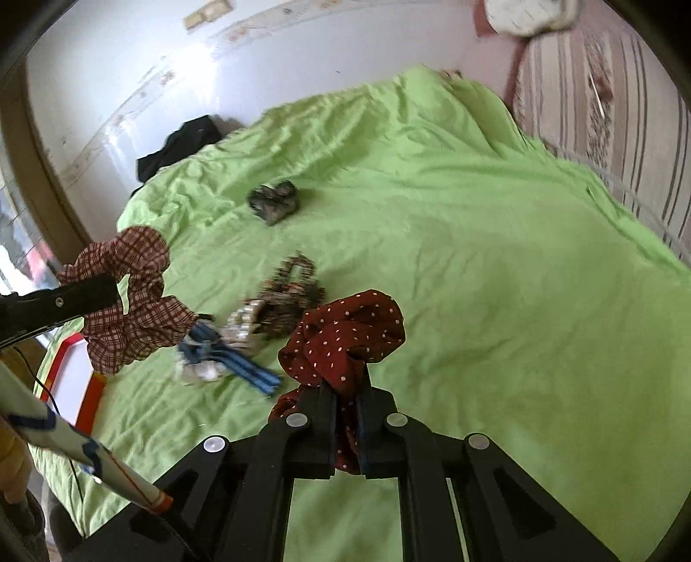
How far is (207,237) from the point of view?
48.5 cm

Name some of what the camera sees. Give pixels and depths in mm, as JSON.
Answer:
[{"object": "green bedsheet", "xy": [475, 242], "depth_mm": 260}, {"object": "dark red scrunchie", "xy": [346, 333], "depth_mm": 112}, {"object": "lone dark mottled scrunchie", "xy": [274, 201], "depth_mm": 433}]

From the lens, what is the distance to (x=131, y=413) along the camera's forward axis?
0.737 ft

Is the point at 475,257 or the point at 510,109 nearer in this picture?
the point at 475,257

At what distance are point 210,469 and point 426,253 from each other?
0.896 feet

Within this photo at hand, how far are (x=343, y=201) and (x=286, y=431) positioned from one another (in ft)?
1.353

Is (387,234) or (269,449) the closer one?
(269,449)

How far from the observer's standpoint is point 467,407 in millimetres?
155

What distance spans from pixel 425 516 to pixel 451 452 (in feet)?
0.092

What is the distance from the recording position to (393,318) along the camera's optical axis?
0.129 metres

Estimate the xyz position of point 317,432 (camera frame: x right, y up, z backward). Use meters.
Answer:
(-0.007, -0.041, -0.074)

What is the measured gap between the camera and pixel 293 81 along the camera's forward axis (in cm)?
60.9

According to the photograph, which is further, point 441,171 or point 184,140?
point 184,140

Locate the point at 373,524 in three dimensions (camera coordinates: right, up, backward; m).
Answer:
(0.019, -0.130, -0.110)

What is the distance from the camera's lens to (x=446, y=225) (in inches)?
11.72

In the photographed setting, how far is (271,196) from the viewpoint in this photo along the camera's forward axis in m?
0.432

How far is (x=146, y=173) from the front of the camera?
0.622m

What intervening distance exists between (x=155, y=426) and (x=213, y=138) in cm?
77.8
